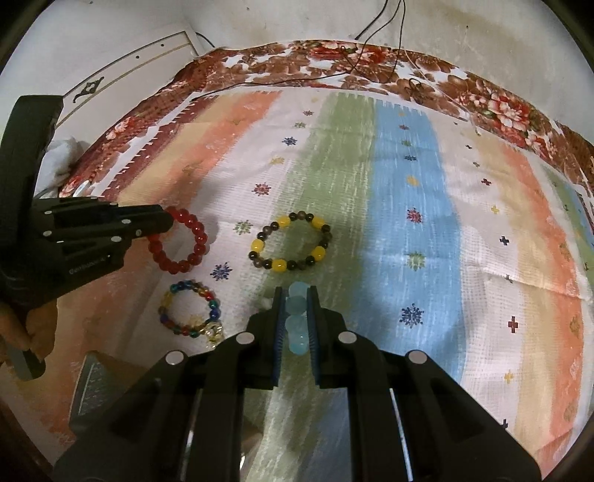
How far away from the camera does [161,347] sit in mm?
175

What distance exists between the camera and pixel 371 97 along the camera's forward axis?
43.7cm

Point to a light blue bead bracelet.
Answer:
(297, 322)

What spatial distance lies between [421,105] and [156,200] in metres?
0.602

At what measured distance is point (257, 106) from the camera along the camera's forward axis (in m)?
0.432

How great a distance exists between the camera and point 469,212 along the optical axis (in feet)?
0.791

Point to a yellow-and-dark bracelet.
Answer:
(290, 241)

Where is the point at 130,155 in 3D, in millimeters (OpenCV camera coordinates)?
(-376, -190, 389)

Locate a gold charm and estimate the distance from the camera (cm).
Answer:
[214,333], 18.5 cm

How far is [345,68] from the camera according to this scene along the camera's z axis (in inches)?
21.57

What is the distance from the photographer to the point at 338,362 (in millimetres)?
66

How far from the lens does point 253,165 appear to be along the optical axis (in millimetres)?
313

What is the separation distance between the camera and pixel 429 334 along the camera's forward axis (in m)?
0.169

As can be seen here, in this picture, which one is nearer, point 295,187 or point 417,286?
point 417,286

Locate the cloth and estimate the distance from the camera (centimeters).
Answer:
[408, 185], 27.3 centimeters

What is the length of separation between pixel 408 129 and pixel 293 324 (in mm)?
408

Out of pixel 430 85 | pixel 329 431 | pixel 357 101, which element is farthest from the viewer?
pixel 430 85

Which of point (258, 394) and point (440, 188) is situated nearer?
point (258, 394)

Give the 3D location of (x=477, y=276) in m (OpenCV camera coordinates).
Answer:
(0.200, 0.040, 0.191)

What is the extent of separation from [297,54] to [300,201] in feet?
2.387

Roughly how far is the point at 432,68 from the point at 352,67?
0.955 feet
